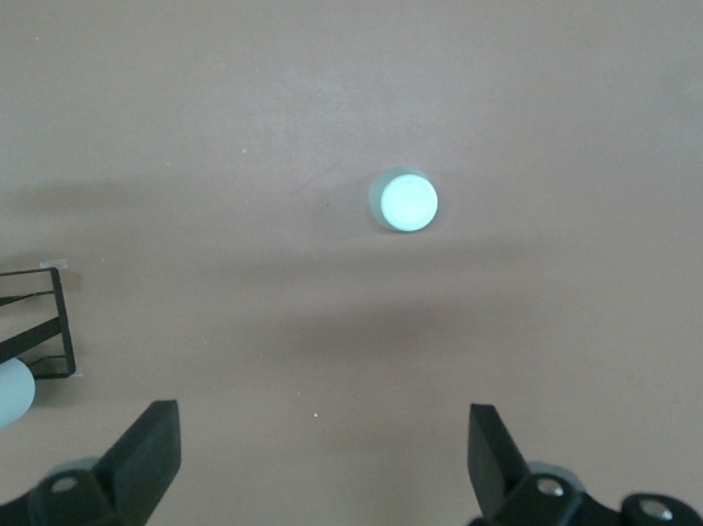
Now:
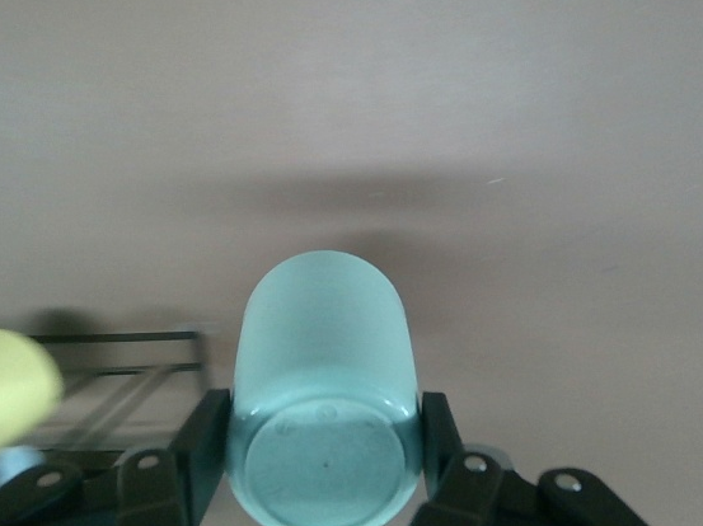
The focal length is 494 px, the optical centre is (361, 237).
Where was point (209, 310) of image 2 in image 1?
[60, 251]
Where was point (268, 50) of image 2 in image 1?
[90, 76]
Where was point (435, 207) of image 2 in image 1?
[206, 172]
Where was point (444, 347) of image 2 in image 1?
[222, 267]
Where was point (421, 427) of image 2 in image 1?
on the gripper
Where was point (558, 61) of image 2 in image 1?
[273, 76]
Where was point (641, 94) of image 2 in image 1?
[326, 95]
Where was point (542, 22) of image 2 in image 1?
[260, 53]
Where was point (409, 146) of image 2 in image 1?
[185, 133]
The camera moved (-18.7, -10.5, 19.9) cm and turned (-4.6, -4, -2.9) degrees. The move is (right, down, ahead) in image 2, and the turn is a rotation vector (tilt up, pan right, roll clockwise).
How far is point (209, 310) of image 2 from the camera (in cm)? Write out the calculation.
Match in image 1: (60, 251)
Lens distortion: small
Corrected for the turn = (60, 251) rotated by (4.6, 4, 2.9) degrees = (106, 198)
Shift in y = 198 - 310 = -112 px
Pixels from centre = 198 - 237 = -39 px
Depth = (focal length * move down - pixels from centre * move ahead) / shift = (494 * (-10.5) - (-39) * 19.9) / (-112) = (-5187 - (-776.1)) / (-112) = -4410.9 / (-112) = 39.4 cm
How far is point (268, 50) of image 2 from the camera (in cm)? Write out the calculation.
Match in image 1: (90, 76)
Lens distortion: small
Corrected for the turn = (90, 76) rotated by (4.6, 4, 2.9) degrees = (135, 25)
Shift in x = 135 - 268 = -133 px
Pixels from centre = 135 - 361 = -226 px
Depth = (focal length * move right - pixels from centre * move ahead) / shift = (494 * (-18.7) - (-226) * 19.9) / (-133) = (-9237.8 - (-4497.4)) / (-133) = -4740.4 / (-133) = 35.6 cm
